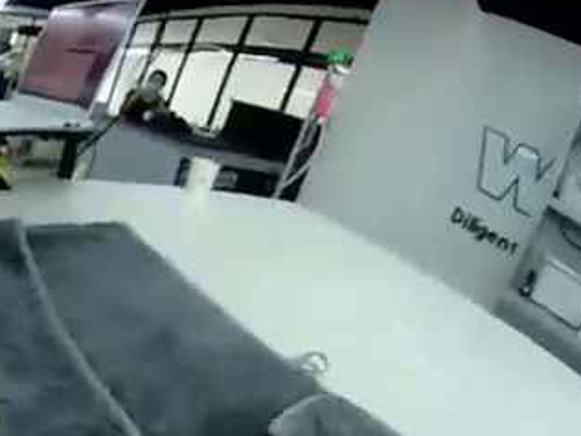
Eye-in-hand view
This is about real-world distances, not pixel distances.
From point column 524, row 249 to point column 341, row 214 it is 1.46 m.
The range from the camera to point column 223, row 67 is 4.68 m.
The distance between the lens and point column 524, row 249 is 1.79 m.
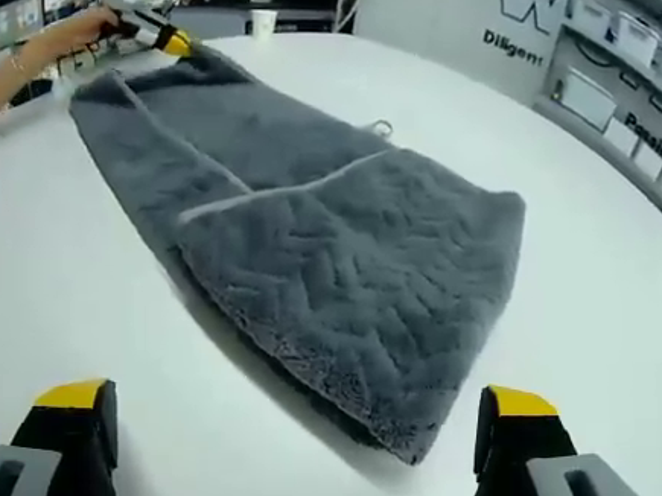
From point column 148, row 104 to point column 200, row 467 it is 0.40 m.
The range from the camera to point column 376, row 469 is 0.12 m.
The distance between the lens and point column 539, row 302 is 0.21 m.
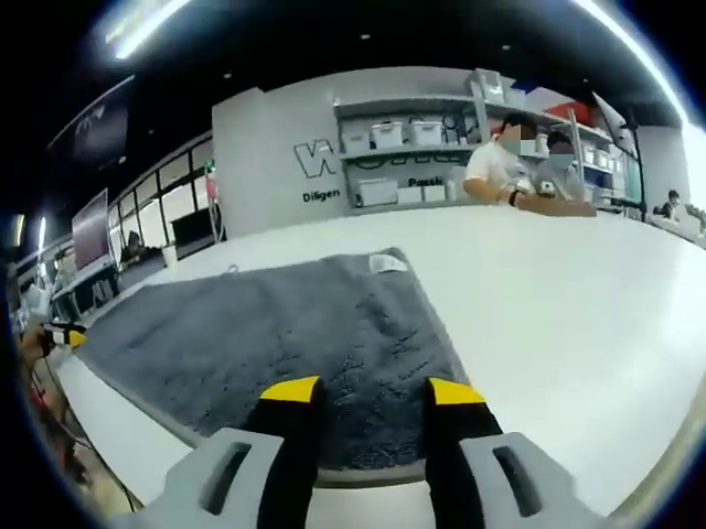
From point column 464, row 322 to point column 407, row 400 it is 0.09 m.
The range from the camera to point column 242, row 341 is 0.19 m.
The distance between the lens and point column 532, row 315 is 0.16 m.
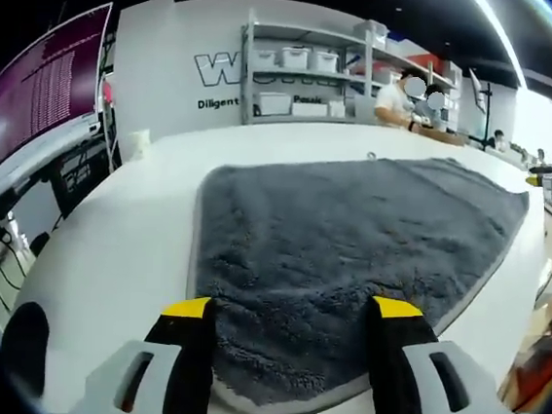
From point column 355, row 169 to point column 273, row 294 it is 0.29 m.
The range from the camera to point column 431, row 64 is 2.18 m.
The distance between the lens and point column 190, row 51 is 1.89 m.
